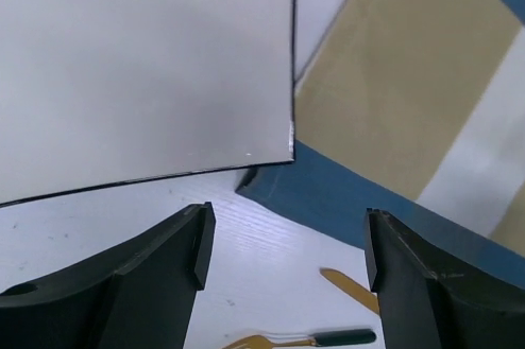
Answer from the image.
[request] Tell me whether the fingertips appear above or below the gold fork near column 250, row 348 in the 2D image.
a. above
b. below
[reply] a
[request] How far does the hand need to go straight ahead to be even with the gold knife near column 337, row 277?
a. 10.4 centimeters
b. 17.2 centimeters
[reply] a
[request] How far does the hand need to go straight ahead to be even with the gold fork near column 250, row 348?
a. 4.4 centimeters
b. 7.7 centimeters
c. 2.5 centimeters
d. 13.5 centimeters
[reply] a
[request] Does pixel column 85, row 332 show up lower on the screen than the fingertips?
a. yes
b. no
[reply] a
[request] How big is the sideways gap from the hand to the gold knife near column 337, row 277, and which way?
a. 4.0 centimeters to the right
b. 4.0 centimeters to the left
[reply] a
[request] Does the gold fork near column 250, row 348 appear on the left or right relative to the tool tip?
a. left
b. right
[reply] a
